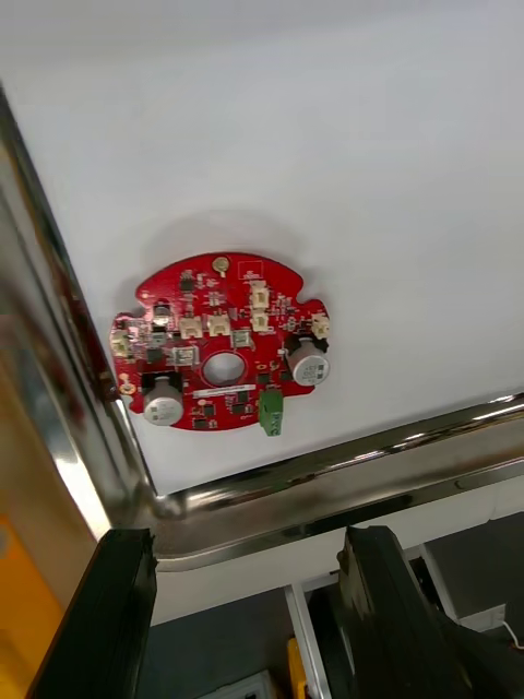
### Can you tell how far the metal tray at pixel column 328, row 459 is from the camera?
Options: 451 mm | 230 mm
230 mm

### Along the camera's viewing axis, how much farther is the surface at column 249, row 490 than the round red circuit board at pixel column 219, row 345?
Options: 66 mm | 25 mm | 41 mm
41 mm

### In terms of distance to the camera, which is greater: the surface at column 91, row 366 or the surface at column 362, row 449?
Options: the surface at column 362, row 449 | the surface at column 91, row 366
the surface at column 362, row 449

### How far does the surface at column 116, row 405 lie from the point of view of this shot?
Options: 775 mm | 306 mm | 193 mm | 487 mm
193 mm

